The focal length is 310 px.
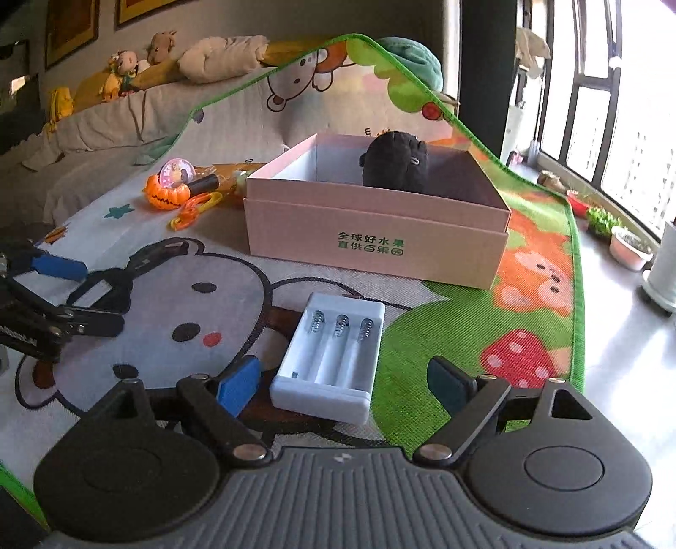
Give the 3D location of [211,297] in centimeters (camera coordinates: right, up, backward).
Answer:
(-9.5, -0.9, -21.3)

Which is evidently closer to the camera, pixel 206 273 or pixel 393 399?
pixel 393 399

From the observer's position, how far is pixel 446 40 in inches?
26.91

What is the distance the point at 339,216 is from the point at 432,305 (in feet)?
0.29

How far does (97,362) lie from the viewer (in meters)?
0.15

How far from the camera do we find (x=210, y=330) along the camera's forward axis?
18.7 cm

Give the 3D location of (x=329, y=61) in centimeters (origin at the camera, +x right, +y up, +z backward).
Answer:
(-3.0, 48.6, -56.0)

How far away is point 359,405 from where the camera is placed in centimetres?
13.1

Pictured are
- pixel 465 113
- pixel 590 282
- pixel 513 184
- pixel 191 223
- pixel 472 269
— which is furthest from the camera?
pixel 590 282

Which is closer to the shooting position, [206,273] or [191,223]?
[206,273]

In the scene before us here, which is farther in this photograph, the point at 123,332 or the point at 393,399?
the point at 123,332

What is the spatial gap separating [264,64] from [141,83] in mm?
706

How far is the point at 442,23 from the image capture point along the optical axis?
0.66 m

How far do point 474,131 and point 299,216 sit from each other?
115.1 cm

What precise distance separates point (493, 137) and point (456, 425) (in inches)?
51.77

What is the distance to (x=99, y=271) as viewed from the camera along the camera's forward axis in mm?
231

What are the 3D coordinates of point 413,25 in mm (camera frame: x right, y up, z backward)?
(270, 999, -887)

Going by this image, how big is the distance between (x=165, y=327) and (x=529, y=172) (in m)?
3.43

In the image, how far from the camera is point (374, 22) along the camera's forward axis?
3.333ft

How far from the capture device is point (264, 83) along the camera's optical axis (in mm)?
674

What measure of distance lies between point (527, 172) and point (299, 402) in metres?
3.36

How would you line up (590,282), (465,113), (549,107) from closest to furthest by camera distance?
(465,113) < (590,282) < (549,107)

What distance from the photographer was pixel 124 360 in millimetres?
160
